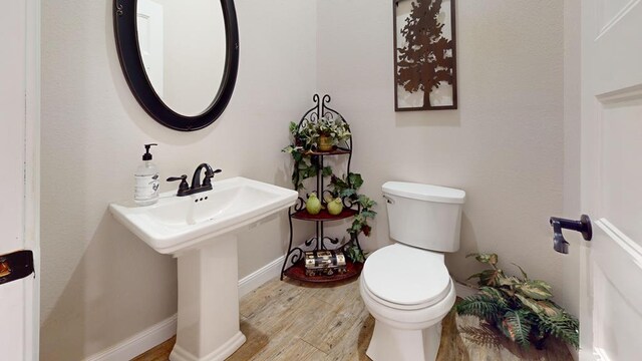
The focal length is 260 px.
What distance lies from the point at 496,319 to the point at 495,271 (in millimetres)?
251

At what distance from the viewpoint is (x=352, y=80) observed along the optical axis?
2.03 meters

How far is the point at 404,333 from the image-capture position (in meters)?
1.15

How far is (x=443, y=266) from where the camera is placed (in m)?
1.30

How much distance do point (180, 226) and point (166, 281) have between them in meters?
0.38

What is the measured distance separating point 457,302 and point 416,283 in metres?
0.70

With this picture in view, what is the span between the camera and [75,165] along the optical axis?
104cm

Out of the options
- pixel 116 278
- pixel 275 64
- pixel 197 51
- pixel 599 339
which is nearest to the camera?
pixel 599 339

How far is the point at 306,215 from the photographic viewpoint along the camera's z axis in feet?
6.34

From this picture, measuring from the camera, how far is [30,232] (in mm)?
519

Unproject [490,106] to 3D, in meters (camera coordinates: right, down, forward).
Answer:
(0.98, -0.43, 1.52)

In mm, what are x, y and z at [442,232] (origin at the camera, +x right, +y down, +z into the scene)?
(690, 293, 1495)

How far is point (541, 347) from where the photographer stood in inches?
50.7

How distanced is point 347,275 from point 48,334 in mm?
1504

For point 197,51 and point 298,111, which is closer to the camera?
point 197,51

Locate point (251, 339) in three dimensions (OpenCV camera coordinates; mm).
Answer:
(-366, 835, 1387)

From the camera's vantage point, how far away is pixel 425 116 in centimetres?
174

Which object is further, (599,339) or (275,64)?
(275,64)

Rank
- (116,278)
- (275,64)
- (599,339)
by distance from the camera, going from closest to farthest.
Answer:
(599,339) < (116,278) < (275,64)

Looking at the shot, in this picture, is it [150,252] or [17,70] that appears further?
[150,252]

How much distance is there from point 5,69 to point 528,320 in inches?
77.1

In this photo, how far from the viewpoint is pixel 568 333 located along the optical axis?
117 cm

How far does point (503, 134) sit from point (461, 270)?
2.83 feet
